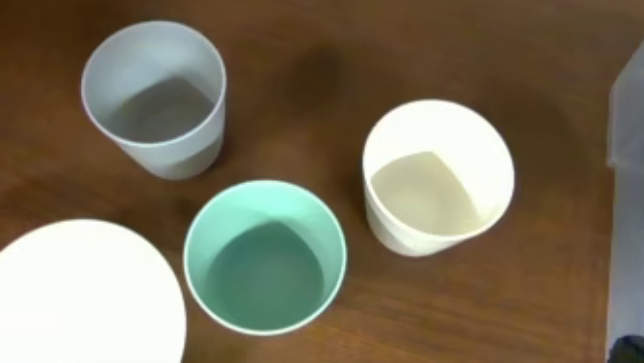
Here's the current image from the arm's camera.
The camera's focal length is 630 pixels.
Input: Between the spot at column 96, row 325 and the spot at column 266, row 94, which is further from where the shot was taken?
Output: the spot at column 266, row 94
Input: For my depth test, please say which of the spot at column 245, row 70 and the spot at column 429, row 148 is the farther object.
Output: the spot at column 245, row 70
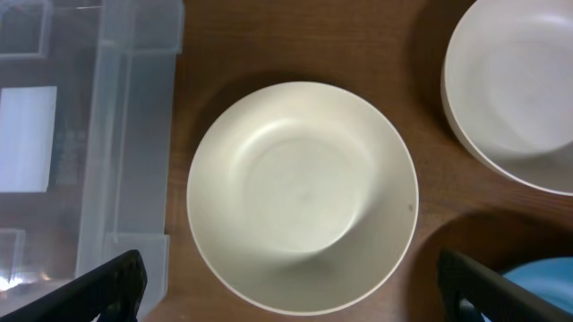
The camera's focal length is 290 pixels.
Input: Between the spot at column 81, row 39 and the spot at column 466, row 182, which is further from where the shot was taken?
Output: the spot at column 81, row 39
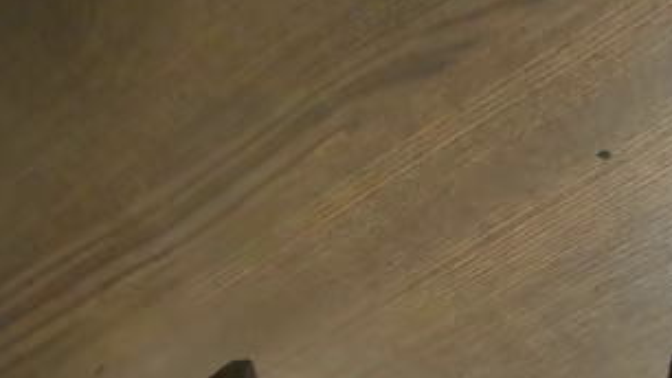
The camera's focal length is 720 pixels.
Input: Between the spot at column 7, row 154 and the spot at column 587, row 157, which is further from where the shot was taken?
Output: the spot at column 7, row 154
